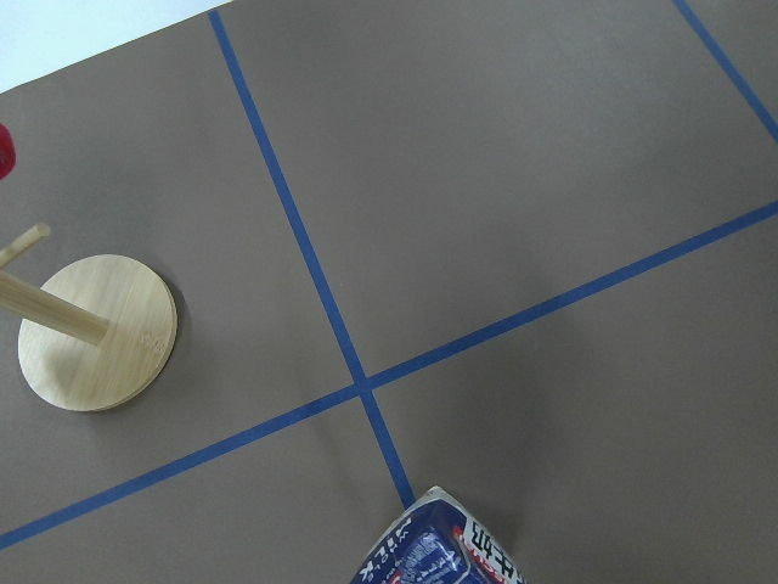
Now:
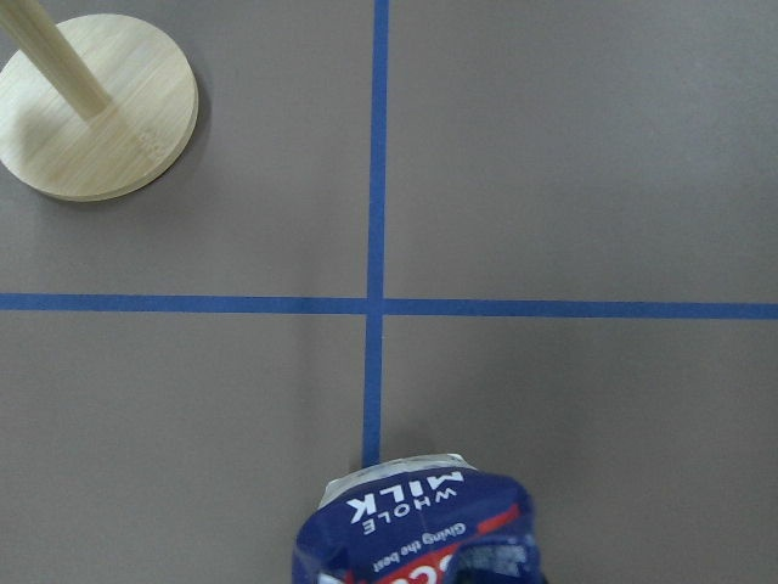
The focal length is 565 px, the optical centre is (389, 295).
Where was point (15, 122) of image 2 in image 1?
[45, 369]
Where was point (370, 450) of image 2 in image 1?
[404, 492]
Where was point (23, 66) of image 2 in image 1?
[32, 328]
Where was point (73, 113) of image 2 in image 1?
[85, 344]
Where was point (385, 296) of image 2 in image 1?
[368, 375]
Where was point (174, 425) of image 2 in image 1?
[255, 539]
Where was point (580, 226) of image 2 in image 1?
[483, 263]
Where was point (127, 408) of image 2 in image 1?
[216, 542]
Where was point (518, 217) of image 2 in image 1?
[437, 275]
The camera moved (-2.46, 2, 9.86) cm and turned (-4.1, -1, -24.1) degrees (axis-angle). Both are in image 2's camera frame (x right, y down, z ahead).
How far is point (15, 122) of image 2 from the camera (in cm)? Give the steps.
Match in image 1: (45, 369)
Lens distortion: small
Corrected for the turn = (45, 369) rotated by (4.1, 1, 24.1) degrees = (65, 186)
Parallax in y = 186 − 122 = 64 px
Pixels from centre = 186 − 295 = -109 px
Depth = (focal length × move down − pixels from centre × move ahead) / parallax = (565 × 2 − (-109) × 9.86) / 64 = (1130 − (-1074.74)) / 64 = 2204.74 / 64 = 34.4 cm
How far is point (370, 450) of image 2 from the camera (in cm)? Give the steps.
Match in image 1: (404, 492)
Lens distortion: small
Corrected for the turn = (404, 492) rotated by (4.1, 1, 24.1) degrees = (341, 440)
Parallax in x = 341 − 370 = -29 px
Pixels from centre = 341 − 389 = -48 px
Depth = (focal length × move right − pixels from centre × move ahead) / parallax = (565 × (-2.46) − (-48) × 9.86) / (-29) = (-1389.9 − (-473.28)) / (-29) = -916.62 / (-29) = 31.6 cm
